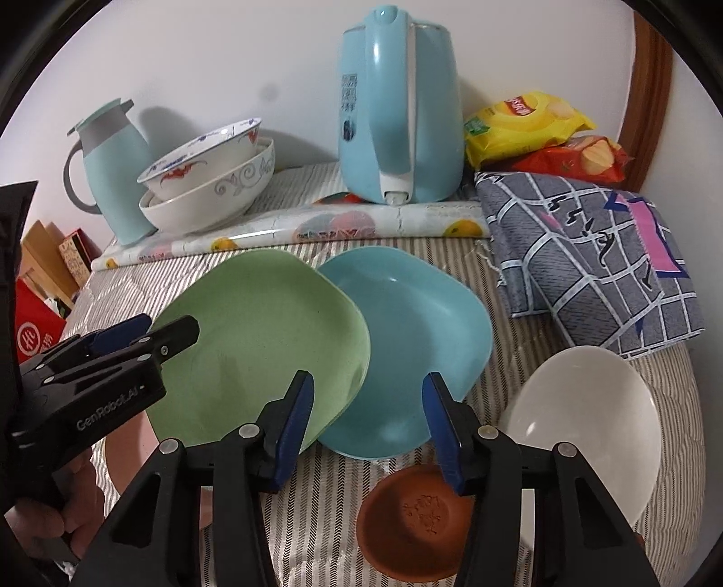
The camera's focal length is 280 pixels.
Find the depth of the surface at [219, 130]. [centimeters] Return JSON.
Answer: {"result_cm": 32.1}
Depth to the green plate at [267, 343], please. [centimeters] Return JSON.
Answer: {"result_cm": 17.3}
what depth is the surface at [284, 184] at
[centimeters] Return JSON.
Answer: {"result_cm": 35.8}
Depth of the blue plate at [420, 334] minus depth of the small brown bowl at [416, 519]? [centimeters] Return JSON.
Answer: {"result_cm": 7.0}
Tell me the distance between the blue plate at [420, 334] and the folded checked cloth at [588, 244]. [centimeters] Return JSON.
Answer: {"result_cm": 17.7}
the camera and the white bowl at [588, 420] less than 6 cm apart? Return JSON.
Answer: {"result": false}
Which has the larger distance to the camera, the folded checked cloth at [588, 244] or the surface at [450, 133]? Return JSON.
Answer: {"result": "surface at [450, 133]"}
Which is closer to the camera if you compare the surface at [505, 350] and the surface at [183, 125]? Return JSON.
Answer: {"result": "surface at [505, 350]"}
